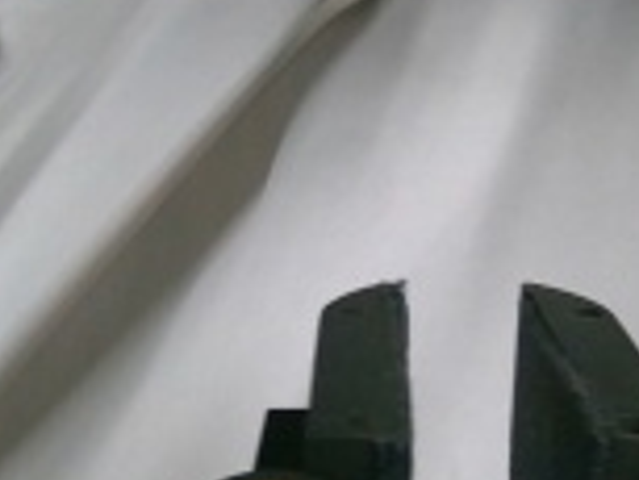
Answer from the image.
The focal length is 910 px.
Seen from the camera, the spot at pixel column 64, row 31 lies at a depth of 26 centimeters.
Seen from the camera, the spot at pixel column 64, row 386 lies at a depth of 19 centimeters.
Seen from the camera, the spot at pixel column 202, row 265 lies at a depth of 21 centimeters.
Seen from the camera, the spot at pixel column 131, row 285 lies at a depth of 21 centimeters.
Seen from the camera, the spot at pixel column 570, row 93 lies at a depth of 25 centimeters.
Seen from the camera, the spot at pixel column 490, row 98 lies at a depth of 25 centimeters.
